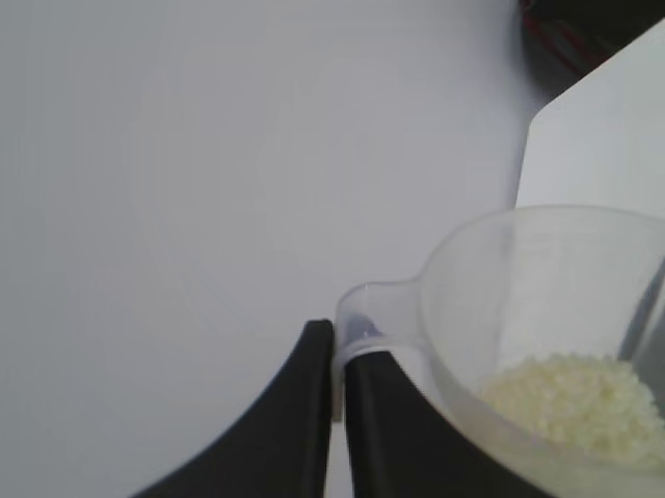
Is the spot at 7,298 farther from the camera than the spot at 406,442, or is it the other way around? spot at 7,298
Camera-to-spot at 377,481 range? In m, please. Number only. 0.063
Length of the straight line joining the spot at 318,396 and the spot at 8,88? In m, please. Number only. 0.481
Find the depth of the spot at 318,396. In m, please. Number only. 0.087
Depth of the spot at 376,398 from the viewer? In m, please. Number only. 0.086
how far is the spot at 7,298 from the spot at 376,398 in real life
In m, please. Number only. 0.400
